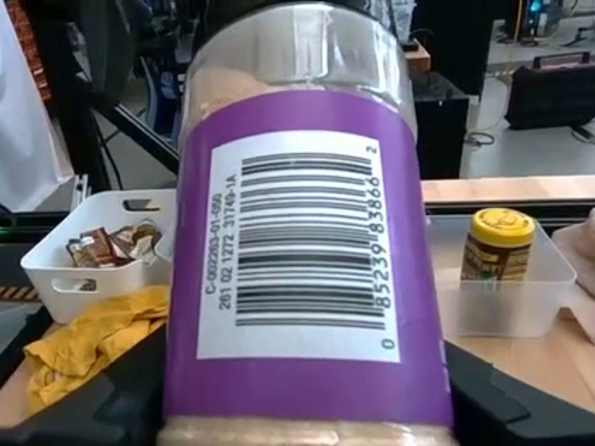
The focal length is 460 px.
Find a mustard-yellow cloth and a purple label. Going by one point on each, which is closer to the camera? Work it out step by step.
Mustard-yellow cloth: pixel (71, 354), depth ≈ 41.7 cm
Purple label: pixel (304, 341), depth ≈ 5.6 cm
Comparison: 5.6 < 41.7
Closer: purple label
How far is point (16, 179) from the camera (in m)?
3.05
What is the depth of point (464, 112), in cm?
226.3
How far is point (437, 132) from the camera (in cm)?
232.6
